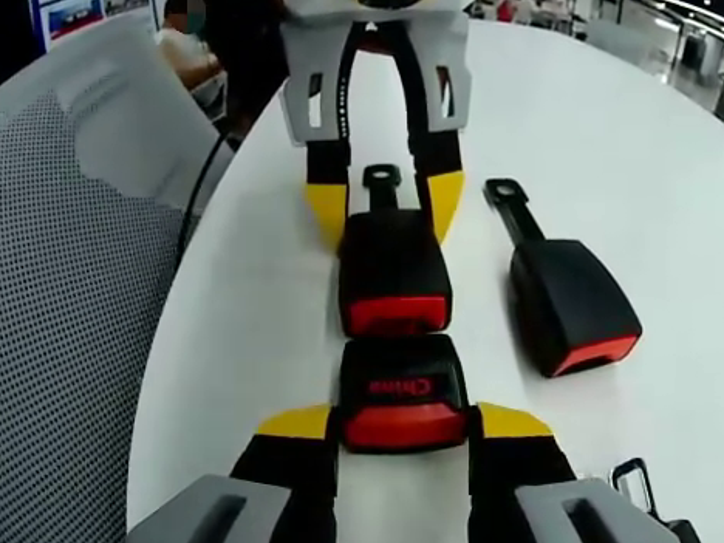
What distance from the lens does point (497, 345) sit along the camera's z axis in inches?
5.82

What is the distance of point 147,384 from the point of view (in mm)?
147

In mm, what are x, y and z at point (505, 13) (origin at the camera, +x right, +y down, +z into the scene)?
(2380, -4457, 3956)

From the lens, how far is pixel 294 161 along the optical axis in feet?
0.91

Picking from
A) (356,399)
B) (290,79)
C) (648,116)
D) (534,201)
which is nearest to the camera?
(356,399)

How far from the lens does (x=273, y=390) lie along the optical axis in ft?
0.47

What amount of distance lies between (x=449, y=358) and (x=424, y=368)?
0.036 ft

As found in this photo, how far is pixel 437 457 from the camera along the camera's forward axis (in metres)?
0.12

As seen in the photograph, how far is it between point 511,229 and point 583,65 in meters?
0.74

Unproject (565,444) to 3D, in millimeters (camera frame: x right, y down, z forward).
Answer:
(87, 79, 110)

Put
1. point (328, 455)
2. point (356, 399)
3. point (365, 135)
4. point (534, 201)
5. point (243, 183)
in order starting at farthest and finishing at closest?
point (365, 135) → point (243, 183) → point (534, 201) → point (356, 399) → point (328, 455)

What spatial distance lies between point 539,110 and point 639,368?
0.34 m

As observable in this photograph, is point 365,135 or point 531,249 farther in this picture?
point 365,135

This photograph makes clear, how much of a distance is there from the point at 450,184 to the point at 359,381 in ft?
0.38

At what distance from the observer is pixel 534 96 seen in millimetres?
367

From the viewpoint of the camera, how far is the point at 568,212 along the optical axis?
8.06 inches

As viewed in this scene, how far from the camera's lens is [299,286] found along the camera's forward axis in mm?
184

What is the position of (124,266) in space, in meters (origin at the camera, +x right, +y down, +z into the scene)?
(-0.165, 0.000, 0.184)

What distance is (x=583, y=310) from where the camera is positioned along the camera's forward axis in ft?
0.39

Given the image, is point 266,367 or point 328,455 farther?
point 266,367

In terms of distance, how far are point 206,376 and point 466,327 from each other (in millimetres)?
135

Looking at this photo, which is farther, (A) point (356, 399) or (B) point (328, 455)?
(A) point (356, 399)

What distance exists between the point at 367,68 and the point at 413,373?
0.51 metres
